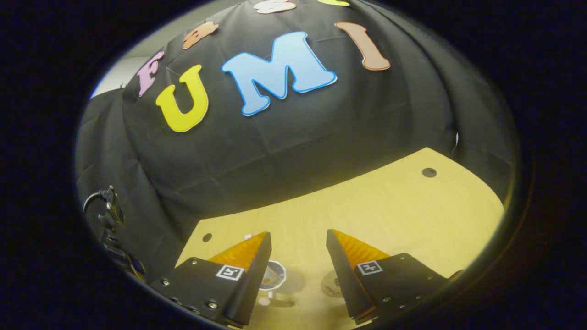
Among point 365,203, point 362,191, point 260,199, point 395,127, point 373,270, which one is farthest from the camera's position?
point 260,199

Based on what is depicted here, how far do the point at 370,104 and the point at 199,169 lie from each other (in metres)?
0.799

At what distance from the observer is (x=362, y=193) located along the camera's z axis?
42.7 centimetres

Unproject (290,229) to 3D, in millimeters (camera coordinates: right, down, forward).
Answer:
(-11, 212, 415)

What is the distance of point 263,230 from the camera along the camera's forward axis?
457 mm

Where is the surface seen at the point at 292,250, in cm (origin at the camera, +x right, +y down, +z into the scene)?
(-0.5, 25.0, 34.4)

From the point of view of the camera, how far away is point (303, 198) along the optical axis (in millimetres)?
529

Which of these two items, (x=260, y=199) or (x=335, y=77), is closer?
(x=335, y=77)

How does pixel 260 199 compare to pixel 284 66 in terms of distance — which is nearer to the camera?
pixel 284 66

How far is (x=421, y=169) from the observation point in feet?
1.222

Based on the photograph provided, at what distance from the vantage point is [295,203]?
0.523 m

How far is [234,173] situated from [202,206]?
13.65 inches

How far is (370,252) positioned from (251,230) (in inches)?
18.89

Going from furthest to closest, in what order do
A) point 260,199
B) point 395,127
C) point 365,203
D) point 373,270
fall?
point 260,199, point 395,127, point 365,203, point 373,270

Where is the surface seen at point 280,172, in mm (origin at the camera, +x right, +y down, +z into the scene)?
(-53, 17, 588)

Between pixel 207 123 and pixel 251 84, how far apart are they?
25.4 cm

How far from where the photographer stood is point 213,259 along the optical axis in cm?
8.0

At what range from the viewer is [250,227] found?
1.623 ft

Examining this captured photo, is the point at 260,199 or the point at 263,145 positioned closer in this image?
the point at 263,145

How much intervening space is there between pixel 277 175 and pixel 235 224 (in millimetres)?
294

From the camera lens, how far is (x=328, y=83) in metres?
0.422

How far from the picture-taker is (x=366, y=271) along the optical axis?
61 mm

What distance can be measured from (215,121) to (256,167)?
0.896ft
